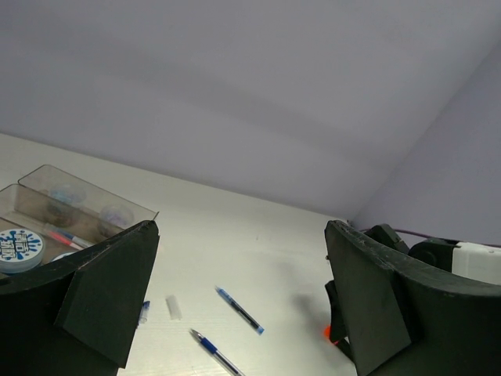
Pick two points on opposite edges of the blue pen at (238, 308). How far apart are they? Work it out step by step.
Real size ≈ 12.3 cm
Opposite edges: (216, 286), (263, 332)
Size in the image = √((263 - 216)² + (332 - 286)²) = 66 px
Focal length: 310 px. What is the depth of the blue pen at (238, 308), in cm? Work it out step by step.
Depth = focal length × real size / size in the image = 310 × 12.3 / 66 = 57.8 cm
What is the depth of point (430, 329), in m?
0.06
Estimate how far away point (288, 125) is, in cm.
85.7
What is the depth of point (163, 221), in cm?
68.2
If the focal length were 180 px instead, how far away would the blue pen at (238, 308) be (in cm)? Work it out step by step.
Depth = focal length × real size / size in the image = 180 × 12.3 / 66 = 33.5 cm
